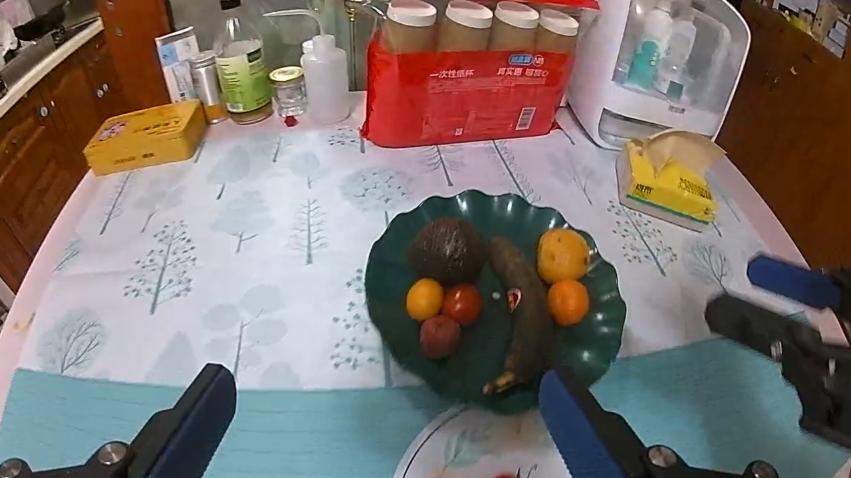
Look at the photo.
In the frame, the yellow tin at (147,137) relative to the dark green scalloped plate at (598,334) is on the left.
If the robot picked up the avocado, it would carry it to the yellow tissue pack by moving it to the right in the frame.
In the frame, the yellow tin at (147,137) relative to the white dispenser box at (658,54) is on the left.
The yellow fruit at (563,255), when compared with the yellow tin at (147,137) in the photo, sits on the right.
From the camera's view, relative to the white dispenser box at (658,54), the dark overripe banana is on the left.
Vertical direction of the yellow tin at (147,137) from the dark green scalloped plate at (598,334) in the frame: up
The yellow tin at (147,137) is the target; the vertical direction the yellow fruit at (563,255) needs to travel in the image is up.
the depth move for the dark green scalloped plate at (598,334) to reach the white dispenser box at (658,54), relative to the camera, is farther
